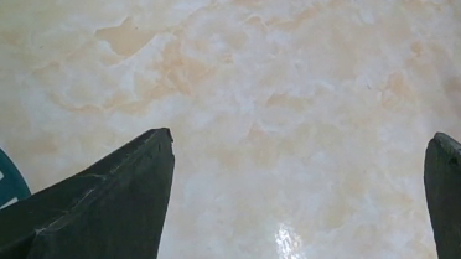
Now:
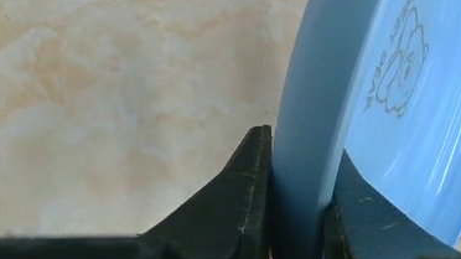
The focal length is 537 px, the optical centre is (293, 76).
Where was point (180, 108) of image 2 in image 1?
[289, 89]
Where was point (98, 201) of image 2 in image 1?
[229, 173]
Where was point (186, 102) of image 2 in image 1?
[293, 83]
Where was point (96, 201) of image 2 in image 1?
[227, 173]
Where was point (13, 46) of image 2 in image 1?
[143, 50]
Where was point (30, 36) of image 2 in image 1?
[155, 41]
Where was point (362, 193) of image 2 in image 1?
on the gripper
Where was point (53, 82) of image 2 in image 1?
[179, 76]
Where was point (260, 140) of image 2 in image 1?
on the gripper
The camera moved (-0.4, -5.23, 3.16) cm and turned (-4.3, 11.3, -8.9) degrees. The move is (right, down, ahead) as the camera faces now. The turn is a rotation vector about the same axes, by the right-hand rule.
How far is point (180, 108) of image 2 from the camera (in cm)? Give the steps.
Same point in image 1: (289, 89)
Lens distortion: small
With the camera's turn undone = (289, 89) rotated by (4.3, -11.3, 8.9) degrees = (183, 39)
Shift in y = 39 - 108 = -69 px
Pixels from centre = 39 - 76 = -37 px
Depth = (focal length · move down - pixels from centre · move ahead) / shift = (537 · (-5.23) - (-37) · 3.16) / (-69) = (-2808.51 - (-116.92)) / (-69) = -2691.59 / (-69) = 39.0 cm
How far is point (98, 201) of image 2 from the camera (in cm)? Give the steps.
Same point in image 1: (229, 173)
Lens distortion: small
With the camera's turn undone = (229, 173) rotated by (4.3, -11.3, 8.9) degrees = (107, 116)
Shift in y = 116 - 201 = -85 px
Pixels from centre = 116 - 76 = 40 px
Depth = (focal length · move down - pixels from centre · move ahead) / shift = (537 · (-5.23) - 40 · 3.16) / (-85) = (-2808.51 - 126.4) / (-85) = -2934.91 / (-85) = 34.5 cm
